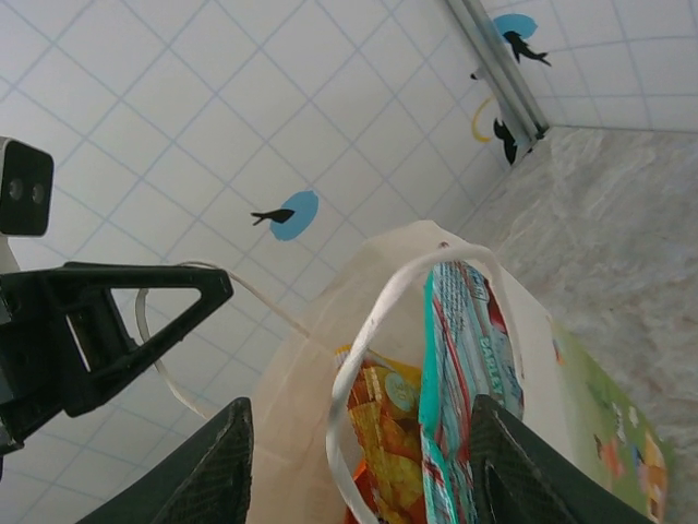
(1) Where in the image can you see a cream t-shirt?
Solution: I don't see a cream t-shirt.
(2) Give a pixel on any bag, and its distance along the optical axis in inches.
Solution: [317, 382], 11.3 inches
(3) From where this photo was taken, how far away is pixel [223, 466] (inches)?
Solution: 2.9 inches
